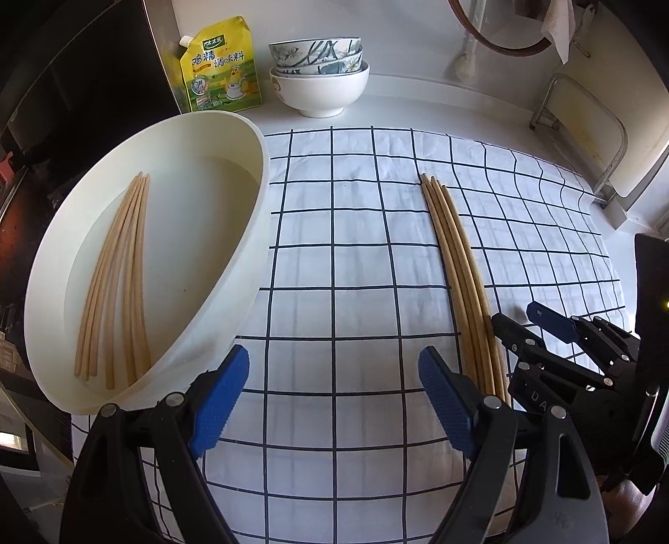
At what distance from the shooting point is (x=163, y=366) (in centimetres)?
8.9

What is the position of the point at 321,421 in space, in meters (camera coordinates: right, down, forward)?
(-0.008, 0.093, 0.150)

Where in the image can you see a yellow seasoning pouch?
[222,67]

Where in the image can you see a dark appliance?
(84,84)

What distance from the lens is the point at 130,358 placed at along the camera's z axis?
0.463 ft

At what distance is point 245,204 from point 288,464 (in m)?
0.203

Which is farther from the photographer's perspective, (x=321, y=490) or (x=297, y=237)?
(x=297, y=237)

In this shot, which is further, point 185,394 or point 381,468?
point 381,468

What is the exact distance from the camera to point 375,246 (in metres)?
0.208

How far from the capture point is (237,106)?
0.327 m

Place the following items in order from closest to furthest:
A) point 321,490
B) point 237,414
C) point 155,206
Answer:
point 321,490, point 237,414, point 155,206

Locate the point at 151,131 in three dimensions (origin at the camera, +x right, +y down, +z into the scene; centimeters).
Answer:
(-20.5, -16.7, 19.6)

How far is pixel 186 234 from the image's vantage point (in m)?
0.190

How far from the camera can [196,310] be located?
0.160m

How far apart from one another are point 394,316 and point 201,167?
24.1 cm

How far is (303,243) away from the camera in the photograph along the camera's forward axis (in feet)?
0.690

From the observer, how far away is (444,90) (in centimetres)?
32.7

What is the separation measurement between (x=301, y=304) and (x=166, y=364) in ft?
0.360

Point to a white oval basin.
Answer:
(259, 234)

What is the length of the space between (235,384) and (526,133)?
0.585 metres
